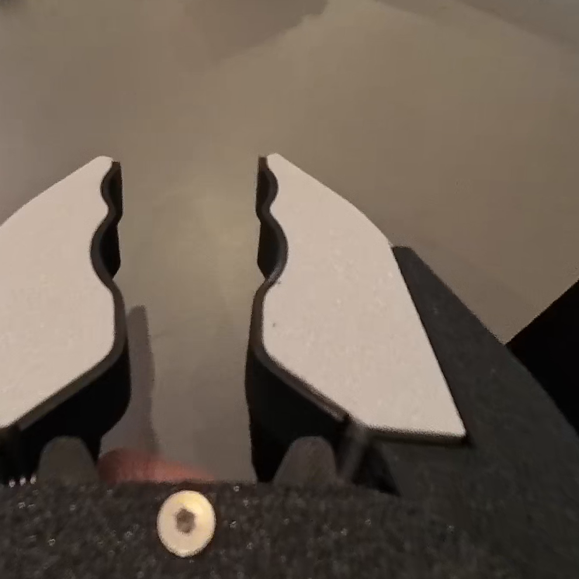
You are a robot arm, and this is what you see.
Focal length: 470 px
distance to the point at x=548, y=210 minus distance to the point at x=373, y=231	4.1 inches.
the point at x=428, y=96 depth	8.7 inches.
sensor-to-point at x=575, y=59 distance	9.3 inches.
